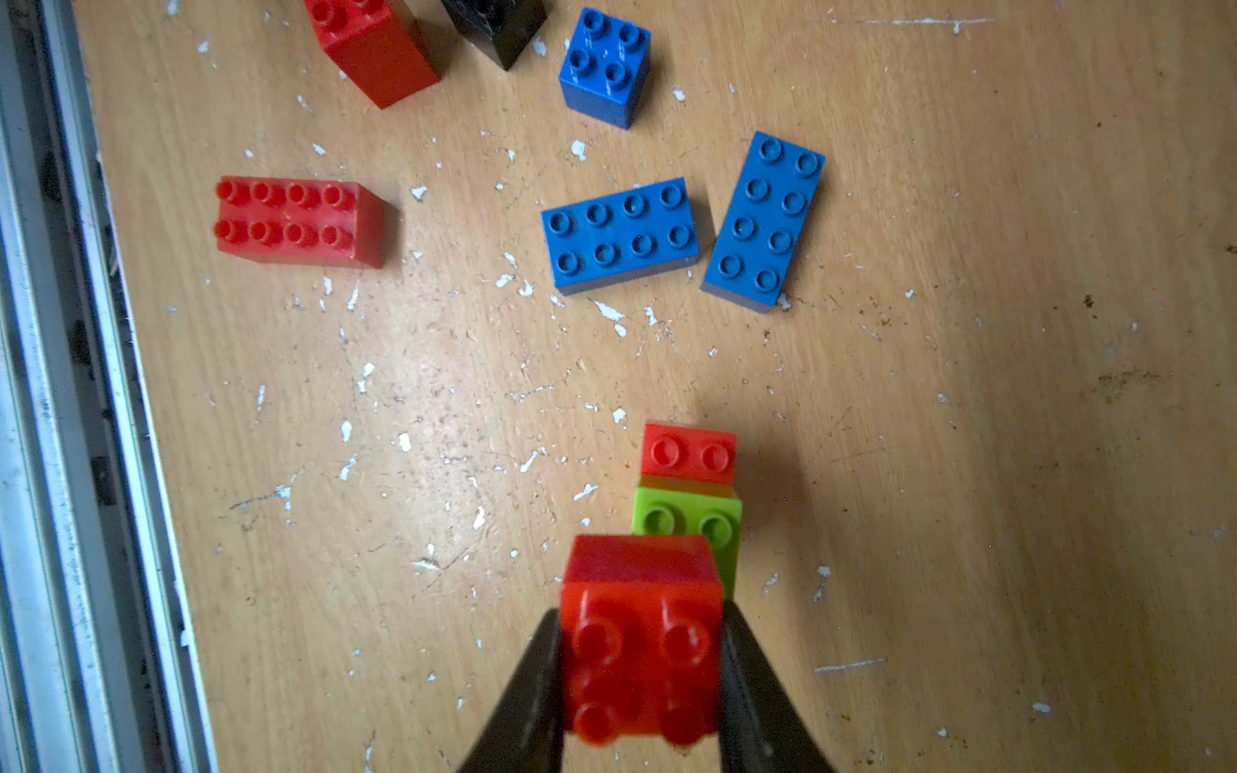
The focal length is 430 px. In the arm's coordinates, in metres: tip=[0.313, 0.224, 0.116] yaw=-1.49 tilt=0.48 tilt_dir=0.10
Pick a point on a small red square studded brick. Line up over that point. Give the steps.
Small red square studded brick: at (639, 643)
Where the gripper would land: (628, 631)
Gap right in the picture ≈ 0.002 m
Gap up in the picture ≈ 0.005 m, ignoring height (the point only appears below the landing spot because of the viewpoint)
Picture right, in the arm's axes = (cos(yaw), sin(yaw)) = (cos(-1.49), sin(-1.49)) = (0.081, -0.997)
Picture up, in the arm's axes = (-sin(yaw), cos(yaw)) = (0.997, 0.081)
Move = gap right * picture right + gap up * picture up = 0.002 * (0.081, -0.997) + 0.005 * (0.997, 0.081) = (0.005, -0.002) m
New position = tip + move = (0.313, 0.224) + (0.005, -0.002) = (0.318, 0.222) m
Length of the move = sqrt(0.005^2 + (-0.002)^2) = 0.005 m
Lined up before moving (within 0.02 m)? 0.005 < 0.02, so yes
